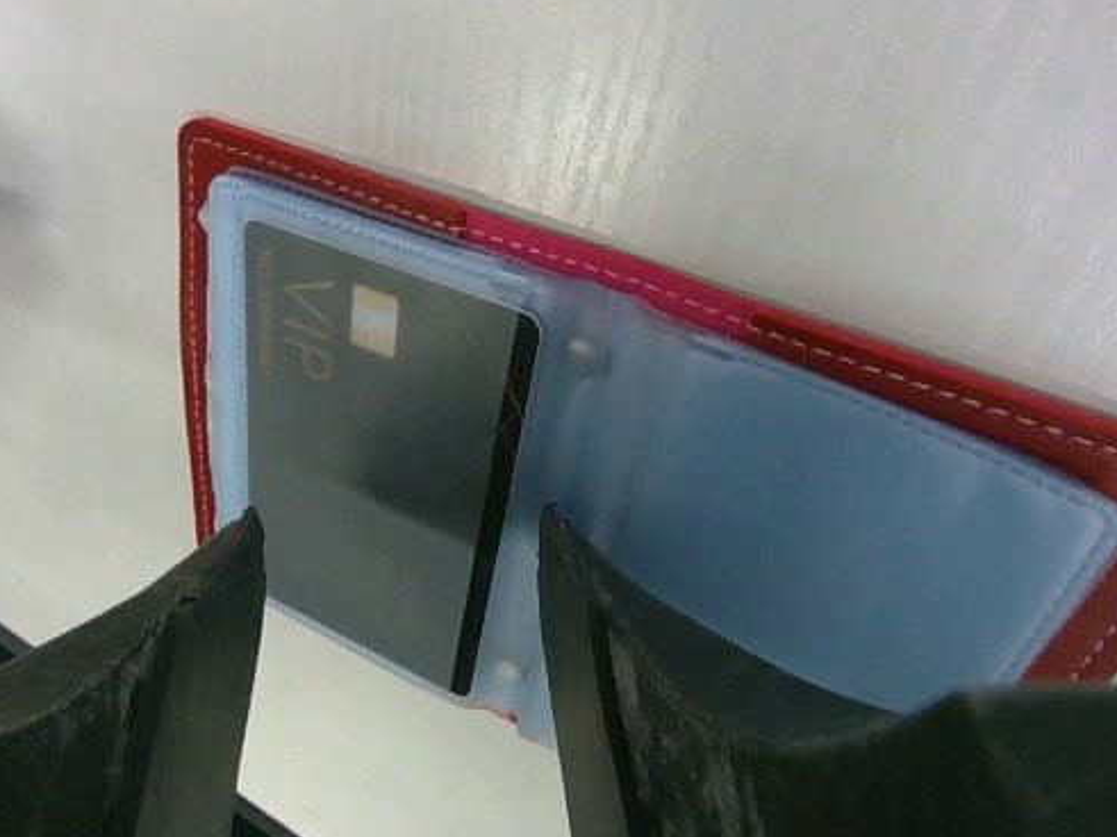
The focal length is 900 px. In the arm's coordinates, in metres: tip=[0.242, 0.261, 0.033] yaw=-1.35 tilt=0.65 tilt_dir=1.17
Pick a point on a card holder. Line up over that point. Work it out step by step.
Card holder: at (892, 556)
Spot straight below the gripper: (436, 506)
Gap right in the image: about 0.071 m
Gap up in the image: about 0.015 m, ignoring height (the point only appears below the landing spot because of the viewpoint)
Image right, in the arm's axes = (cos(yaw), sin(yaw)) = (cos(-1.35), sin(-1.35)) = (0.219, -0.976)
Image up, in the arm's axes = (-sin(yaw), cos(yaw)) = (0.976, 0.219)
Move = gap right * image right + gap up * image up = 0.071 * (0.219, -0.976) + 0.015 * (0.976, 0.219) = (0.030, -0.066) m
New position = tip + move = (0.242, 0.261) + (0.030, -0.066) = (0.272, 0.195) m
Distance to move = sqrt(0.030^2 + (-0.066)^2) = 0.072 m
Already lined up (within 0.02 m)? 0.072 >= 0.02, so no
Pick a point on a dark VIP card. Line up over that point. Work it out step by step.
Dark VIP card: at (387, 374)
Spot straight below the gripper: (436, 506)
Gap right in the image: about -0.009 m
Gap up in the image: about 0.024 m
Image right, in the arm's axes = (cos(yaw), sin(yaw)) = (cos(-1.35), sin(-1.35)) = (0.219, -0.976)
Image up, in the arm's axes = (-sin(yaw), cos(yaw)) = (0.976, 0.219)
Move = gap right * image right + gap up * image up = -0.009 * (0.219, -0.976) + 0.024 * (0.976, 0.219) = (0.021, 0.014) m
New position = tip + move = (0.242, 0.261) + (0.021, 0.014) = (0.263, 0.275) m
Distance to move = sqrt(0.021^2 + 0.014^2) = 0.025 m
Already lined up (within 0.02 m)? 0.025 >= 0.02, so no
